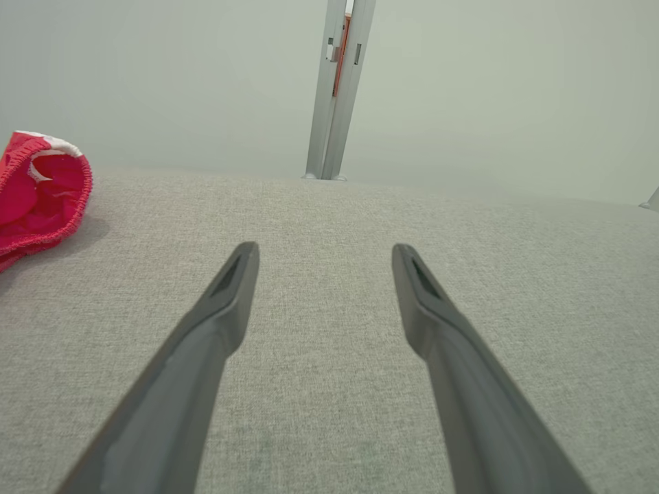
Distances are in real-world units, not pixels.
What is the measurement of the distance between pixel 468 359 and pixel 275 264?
201 millimetres

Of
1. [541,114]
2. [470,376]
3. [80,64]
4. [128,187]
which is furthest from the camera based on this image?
[541,114]

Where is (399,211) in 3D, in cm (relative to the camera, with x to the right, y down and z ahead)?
(7.6, -3.9, 36.7)

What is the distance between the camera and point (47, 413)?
0.150 metres

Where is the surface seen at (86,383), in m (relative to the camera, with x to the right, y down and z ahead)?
(-0.123, 0.070, 0.164)

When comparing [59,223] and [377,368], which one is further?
[59,223]

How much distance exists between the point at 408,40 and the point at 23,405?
0.709 metres

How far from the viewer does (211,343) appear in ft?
0.235

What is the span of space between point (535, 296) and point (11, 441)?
0.344 metres

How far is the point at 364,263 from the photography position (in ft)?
0.901

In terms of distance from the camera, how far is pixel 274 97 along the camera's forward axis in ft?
2.041

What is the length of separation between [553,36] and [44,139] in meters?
0.846

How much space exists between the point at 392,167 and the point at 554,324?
0.560 metres

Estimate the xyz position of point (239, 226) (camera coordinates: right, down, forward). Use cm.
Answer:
(-7.8, -1.8, 29.0)

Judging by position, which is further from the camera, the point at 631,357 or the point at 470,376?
the point at 631,357

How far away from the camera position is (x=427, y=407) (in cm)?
18.7

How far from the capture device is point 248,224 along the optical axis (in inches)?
11.64

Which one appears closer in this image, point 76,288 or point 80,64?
point 76,288

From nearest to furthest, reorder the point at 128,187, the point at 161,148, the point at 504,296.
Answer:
the point at 504,296 → the point at 128,187 → the point at 161,148

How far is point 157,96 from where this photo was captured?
1.903ft

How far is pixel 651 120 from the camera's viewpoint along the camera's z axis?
0.818 meters

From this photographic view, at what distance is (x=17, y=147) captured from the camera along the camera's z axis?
0.732ft
